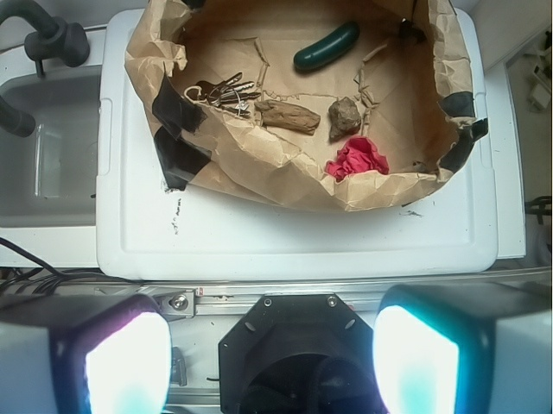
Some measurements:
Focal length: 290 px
The horizontal direction the pickle must move in the image to reach the basin seen at (52, 164) is left.
The vertical direction in the picture that takes the pickle to the basin seen at (52, 164) is down.
